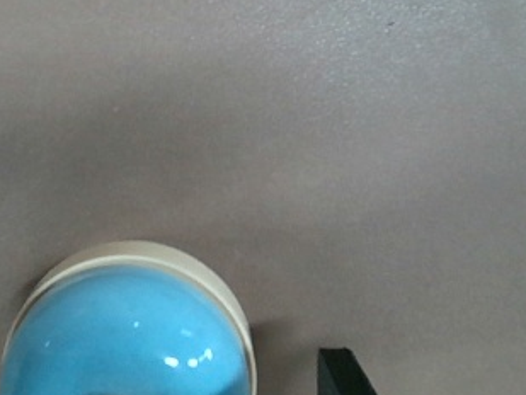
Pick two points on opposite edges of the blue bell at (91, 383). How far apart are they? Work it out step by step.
True size ≈ 5.7 cm
Endpoints: (0, 383), (256, 383)
Size in the image = 256 - 0 = 256 px
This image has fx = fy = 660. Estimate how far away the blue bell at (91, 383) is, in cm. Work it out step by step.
Depth = focal length * true size / size in the image = 660 * 5.7 / 256 = 14.7 cm
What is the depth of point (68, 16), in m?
0.168
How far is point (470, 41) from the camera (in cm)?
16.4
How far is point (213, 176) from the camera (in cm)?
16.9
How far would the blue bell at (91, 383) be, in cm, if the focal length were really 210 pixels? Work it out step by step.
Depth = focal length * true size / size in the image = 210 * 5.7 / 256 = 4.7 cm
